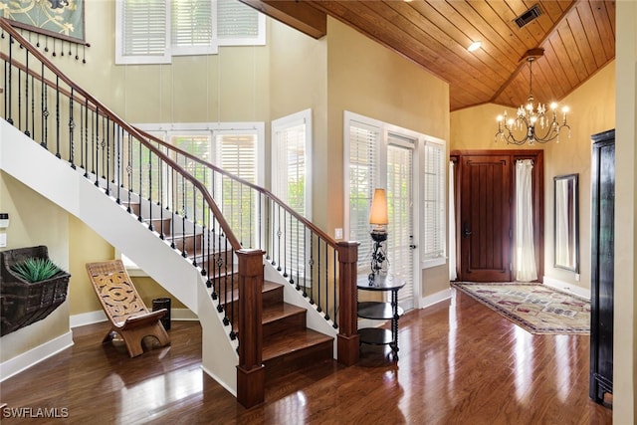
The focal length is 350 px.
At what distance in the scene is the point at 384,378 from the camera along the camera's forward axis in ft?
9.62

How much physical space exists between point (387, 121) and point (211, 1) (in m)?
2.82

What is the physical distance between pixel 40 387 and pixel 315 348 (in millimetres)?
2238

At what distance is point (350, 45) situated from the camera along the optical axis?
3779mm

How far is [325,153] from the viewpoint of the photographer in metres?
3.57

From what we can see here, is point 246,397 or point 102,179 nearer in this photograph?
point 246,397

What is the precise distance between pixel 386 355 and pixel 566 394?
1.43 meters

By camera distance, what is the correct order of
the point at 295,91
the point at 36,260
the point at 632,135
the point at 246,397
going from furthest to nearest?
1. the point at 295,91
2. the point at 36,260
3. the point at 246,397
4. the point at 632,135

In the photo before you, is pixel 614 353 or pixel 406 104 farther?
pixel 406 104

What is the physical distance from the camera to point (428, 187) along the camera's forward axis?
5.04 metres

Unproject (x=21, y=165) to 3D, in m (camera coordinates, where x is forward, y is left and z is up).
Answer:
(3.02, 2.56, 0.40)

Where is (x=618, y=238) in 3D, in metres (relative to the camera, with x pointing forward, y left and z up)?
(1.93, -1.65, -0.14)

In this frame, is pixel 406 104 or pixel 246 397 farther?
pixel 406 104

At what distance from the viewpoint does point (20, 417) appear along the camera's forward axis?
2.42m

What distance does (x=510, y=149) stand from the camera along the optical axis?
6.72 m

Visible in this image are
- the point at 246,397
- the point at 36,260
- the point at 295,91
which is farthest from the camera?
the point at 295,91

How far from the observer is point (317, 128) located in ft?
12.0

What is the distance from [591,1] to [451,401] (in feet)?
13.1

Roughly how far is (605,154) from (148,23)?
5.31m

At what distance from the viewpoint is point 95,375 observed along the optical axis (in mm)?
3016

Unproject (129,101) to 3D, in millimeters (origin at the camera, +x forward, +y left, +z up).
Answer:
(4672, 2518, 1488)

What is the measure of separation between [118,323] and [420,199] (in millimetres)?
3888

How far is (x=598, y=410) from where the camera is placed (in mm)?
2459
